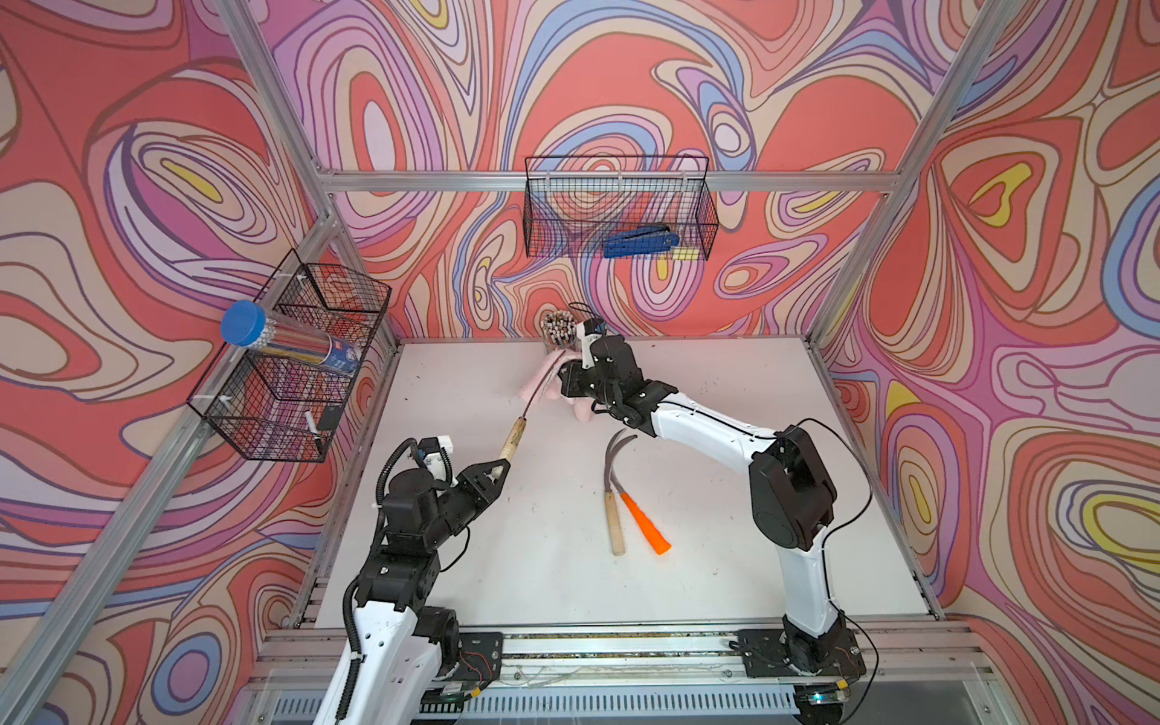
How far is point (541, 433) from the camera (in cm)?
103.3
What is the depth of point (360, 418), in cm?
110.5
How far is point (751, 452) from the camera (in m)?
0.544
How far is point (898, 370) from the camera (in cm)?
93.7
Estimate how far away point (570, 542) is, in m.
0.871
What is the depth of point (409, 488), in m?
0.572
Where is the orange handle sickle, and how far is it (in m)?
(649, 526), 0.886 m
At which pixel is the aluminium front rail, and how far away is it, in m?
(959, 649), 0.768 m
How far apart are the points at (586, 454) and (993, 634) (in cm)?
76.4
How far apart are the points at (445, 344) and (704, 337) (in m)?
0.736
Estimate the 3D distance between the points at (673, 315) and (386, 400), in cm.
78.2
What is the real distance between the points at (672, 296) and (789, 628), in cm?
78.6
